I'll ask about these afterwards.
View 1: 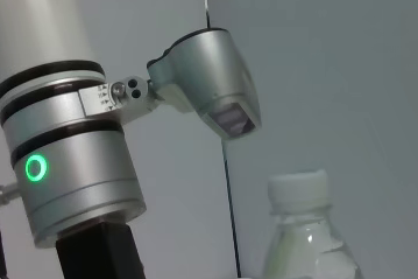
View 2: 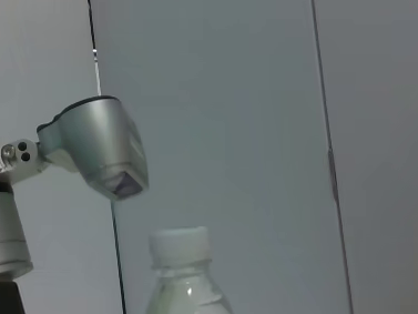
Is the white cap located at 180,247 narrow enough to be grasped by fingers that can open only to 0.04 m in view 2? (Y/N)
Y.

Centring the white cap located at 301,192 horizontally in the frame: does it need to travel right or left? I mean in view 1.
Left.

